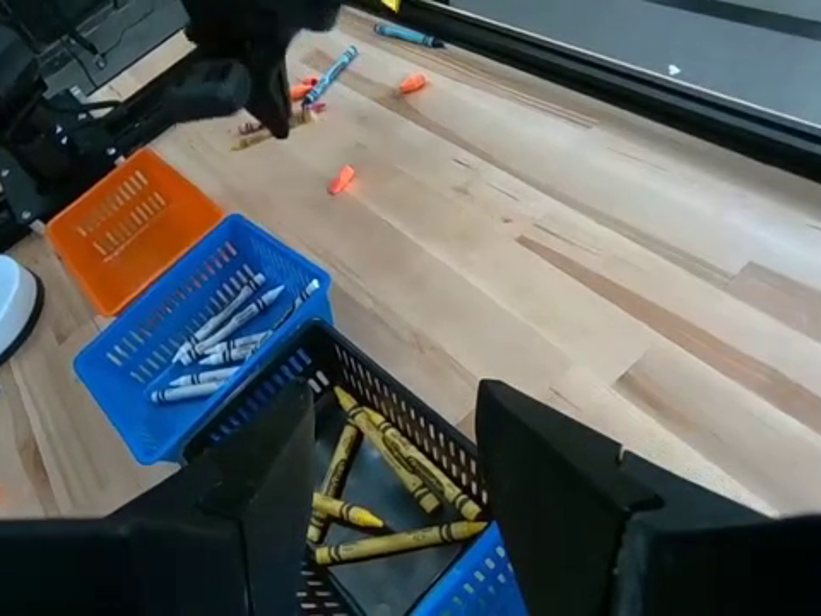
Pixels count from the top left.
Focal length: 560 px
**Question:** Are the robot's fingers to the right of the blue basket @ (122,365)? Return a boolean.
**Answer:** true

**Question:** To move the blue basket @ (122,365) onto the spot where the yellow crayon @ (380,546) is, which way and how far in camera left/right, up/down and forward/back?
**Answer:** 17.6 centimetres right, 8.6 centimetres down, 9.5 centimetres back

